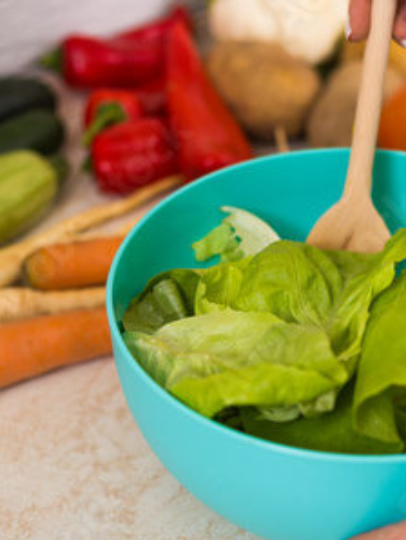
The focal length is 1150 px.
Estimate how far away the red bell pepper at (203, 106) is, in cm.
74.1
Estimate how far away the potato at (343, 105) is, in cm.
73.0
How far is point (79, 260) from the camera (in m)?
0.65
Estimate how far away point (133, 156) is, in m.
0.72
